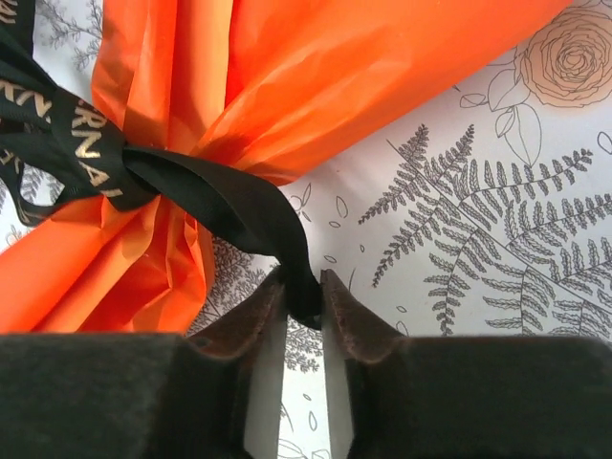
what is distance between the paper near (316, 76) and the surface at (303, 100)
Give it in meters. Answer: 0.009m
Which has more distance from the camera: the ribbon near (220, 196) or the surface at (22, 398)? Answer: The ribbon near (220, 196)
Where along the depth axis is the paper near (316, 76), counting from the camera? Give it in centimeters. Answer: 11.8cm
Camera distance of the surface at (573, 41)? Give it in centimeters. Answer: 14.7cm
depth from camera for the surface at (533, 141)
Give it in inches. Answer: 5.9in
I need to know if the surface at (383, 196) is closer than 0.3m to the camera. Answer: Yes
